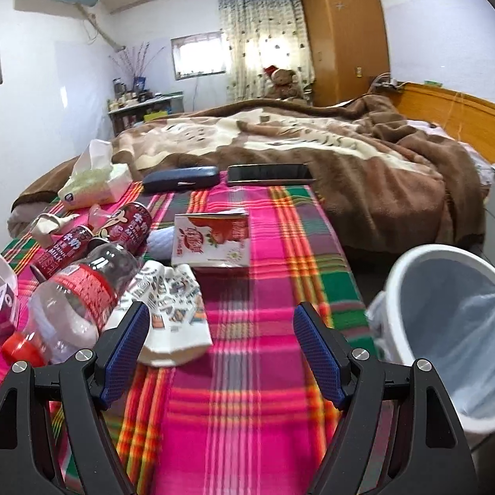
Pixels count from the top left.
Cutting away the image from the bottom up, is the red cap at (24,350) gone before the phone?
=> yes
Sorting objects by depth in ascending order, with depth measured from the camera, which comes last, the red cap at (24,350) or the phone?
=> the phone
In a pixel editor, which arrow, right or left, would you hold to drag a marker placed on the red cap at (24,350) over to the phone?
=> right
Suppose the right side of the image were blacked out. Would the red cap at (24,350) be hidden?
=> no
